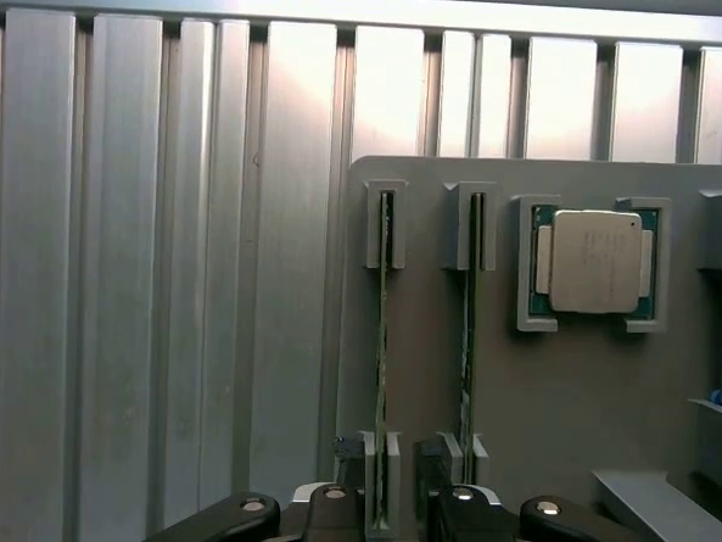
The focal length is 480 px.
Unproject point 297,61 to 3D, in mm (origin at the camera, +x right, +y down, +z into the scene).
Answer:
(-29, -95, 219)

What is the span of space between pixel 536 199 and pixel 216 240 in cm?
14.3

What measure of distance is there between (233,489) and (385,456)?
0.252ft

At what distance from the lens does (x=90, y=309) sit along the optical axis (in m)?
0.221

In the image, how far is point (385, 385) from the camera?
21.2 centimetres

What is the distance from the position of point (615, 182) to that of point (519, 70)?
0.222 ft

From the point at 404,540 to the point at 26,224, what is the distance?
0.736ft

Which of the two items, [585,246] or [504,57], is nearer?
[585,246]

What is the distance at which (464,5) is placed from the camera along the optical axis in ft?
0.717

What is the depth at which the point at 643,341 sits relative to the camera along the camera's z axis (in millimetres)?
213

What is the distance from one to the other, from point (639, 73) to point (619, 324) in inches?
4.57

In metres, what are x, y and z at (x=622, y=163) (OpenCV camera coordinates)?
(0.118, -0.048, 0.213)

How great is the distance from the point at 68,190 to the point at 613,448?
0.905ft

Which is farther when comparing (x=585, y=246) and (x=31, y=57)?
(x=31, y=57)

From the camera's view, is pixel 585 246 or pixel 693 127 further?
pixel 693 127

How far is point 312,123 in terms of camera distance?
219 mm

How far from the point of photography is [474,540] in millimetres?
87

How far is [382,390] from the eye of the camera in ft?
0.668

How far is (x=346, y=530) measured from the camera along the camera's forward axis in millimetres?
91

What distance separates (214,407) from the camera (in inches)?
8.73

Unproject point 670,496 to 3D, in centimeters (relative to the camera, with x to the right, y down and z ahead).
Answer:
(13.1, 9.5, 19.8)
